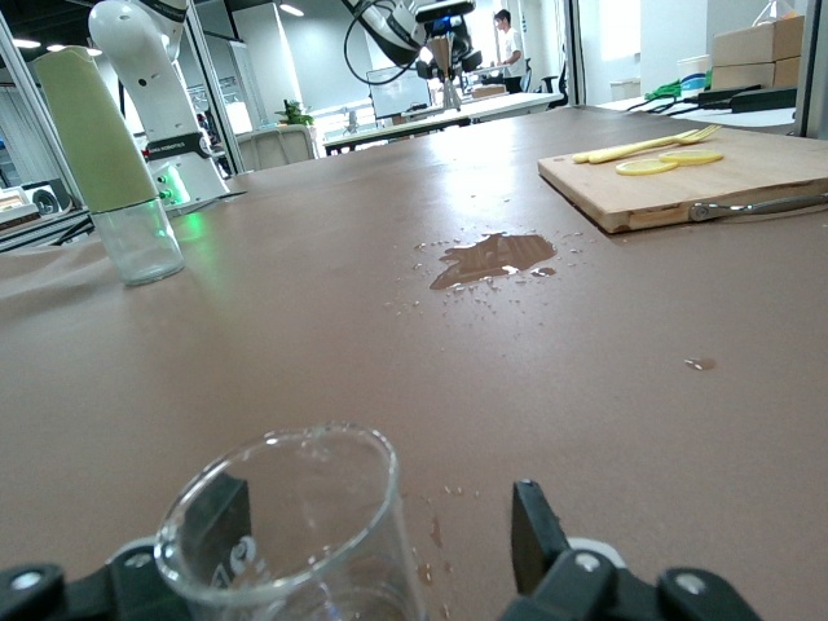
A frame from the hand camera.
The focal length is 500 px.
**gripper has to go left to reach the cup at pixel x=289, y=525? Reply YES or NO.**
YES

